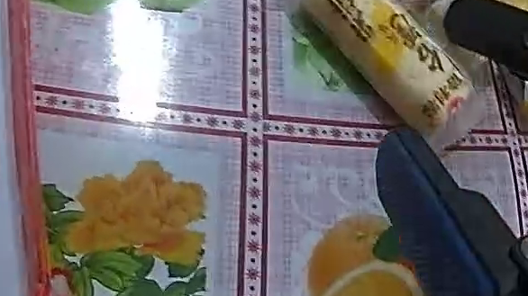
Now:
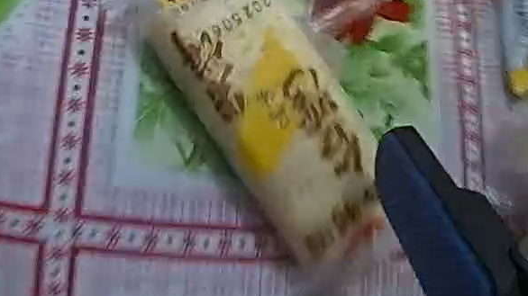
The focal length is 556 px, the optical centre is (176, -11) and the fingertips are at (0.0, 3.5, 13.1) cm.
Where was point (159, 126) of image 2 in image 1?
[309, 63]
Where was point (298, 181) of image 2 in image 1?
[411, 73]
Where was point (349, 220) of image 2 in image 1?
[444, 97]
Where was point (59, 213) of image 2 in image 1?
[253, 115]
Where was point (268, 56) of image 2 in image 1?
[378, 7]
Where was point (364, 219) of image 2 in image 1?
[452, 97]
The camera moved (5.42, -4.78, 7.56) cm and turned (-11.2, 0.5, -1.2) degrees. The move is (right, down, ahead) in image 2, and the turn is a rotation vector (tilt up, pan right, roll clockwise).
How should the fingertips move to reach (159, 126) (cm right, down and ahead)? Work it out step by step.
In image 1: (309, 63)
Lens distortion: small
Without the rotation = (309, 63) rotated by (11.2, -0.5, 1.2) degrees = (302, -44)
Shift in y = -44 − 126 = -170 px
Pixels from centre = -44 − (-11) = -33 px
Depth = (focal length × move down − pixels from centre × move ahead) ÷ shift = (556 × (-4.78) − (-33) × 7.56) ÷ (-170) = (-2657.68 − (-249.48)) ÷ (-170) = -2408.2 ÷ (-170) = 14.2 cm
Right of the camera = (x − centre x) × depth ÷ focal length = (159 − 176) × 14.2 ÷ 556 = -0.4 cm
Down from the camera = (y − centre y) × depth ÷ focal length = (126 − (-11)) × 14.2 ÷ 556 = 3.5 cm
From the fingertips = (right, down, depth) − fingertips = (-0.4, 3.5, 14.2) − (0.0, 3.5, 13.1) = (-0.4, 0.0, 1.1) cm
Is that point where the fingertips would close? maybe
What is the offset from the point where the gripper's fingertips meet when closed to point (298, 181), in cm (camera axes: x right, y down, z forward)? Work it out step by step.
In image 1: (411, 73)
Lens distortion: large, but it mostly cancels out here
Without the rotation = (411, 73) rotated by (11.2, -0.5, 1.2) degrees = (402, -32)
Shift in y = -32 − 181 = -213 px
Pixels from centre = -32 − (-11) = -21 px
Depth = (focal length × move down − pixels from centre × move ahead) ÷ shift = (556 × (-4.78) − (-21) × 7.56) ÷ (-213) = (-2657.68 − (-158.76)) ÷ (-213) = -2498.92 ÷ (-213) = 11.7 cm
Right of the camera ≈ 2.7 cm
Down from the camera ≈ 4.3 cm
From the fingertips = (right, down, depth) − fingertips = (2.7, 4.3, 11.7) − (0.0, 3.5, 13.1) = (2.7, 0.8, -1.4) cm
Is that point where the fingertips would close? maybe
